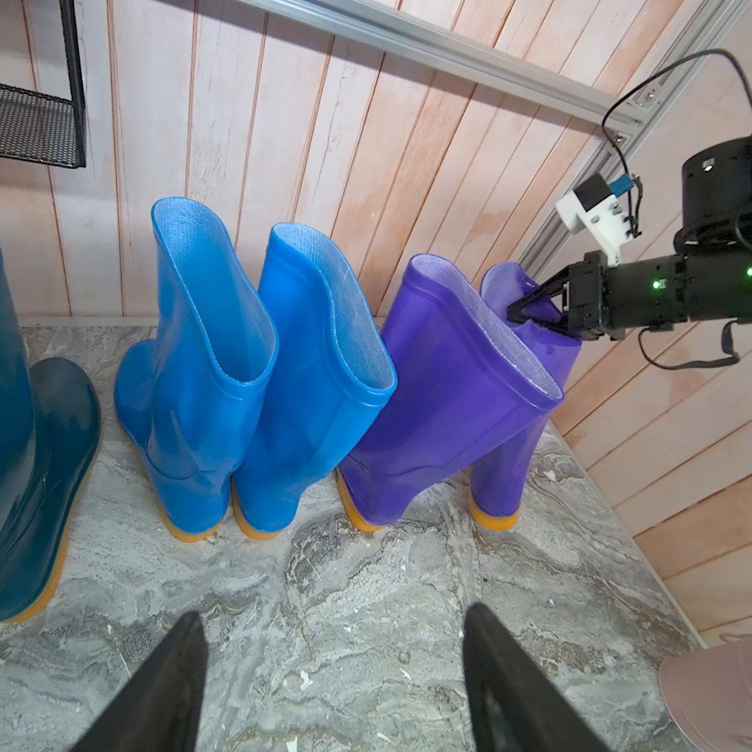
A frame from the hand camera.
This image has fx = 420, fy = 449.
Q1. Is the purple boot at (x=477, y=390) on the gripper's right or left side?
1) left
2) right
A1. 2

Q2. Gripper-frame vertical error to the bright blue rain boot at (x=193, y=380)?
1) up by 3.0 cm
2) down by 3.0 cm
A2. 2

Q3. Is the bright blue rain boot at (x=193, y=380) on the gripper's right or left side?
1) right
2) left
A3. 2

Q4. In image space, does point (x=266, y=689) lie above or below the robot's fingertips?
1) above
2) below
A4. 2

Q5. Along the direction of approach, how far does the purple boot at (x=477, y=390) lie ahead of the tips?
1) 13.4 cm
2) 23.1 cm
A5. 2

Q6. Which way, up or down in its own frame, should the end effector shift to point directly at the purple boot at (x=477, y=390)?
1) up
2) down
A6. 2

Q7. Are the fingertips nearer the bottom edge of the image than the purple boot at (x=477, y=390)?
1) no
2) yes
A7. 2

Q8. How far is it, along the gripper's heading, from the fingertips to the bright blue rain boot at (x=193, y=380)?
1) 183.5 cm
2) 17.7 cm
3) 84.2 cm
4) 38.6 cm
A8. 2

